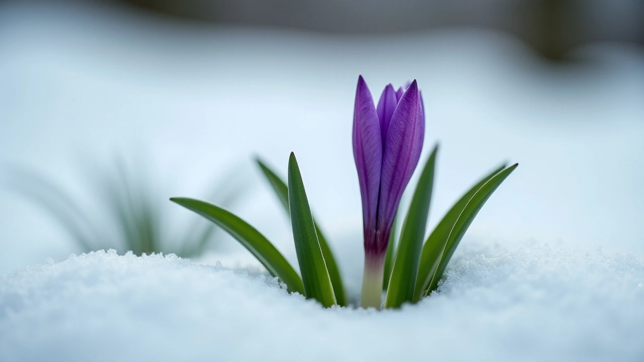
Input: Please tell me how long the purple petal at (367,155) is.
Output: 5.3 centimetres
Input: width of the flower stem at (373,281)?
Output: 0.6 centimetres
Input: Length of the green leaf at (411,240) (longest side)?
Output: 5.1 centimetres
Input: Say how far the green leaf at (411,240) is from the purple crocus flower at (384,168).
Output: 2.4 centimetres
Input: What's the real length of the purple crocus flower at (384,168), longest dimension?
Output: 7.0 centimetres
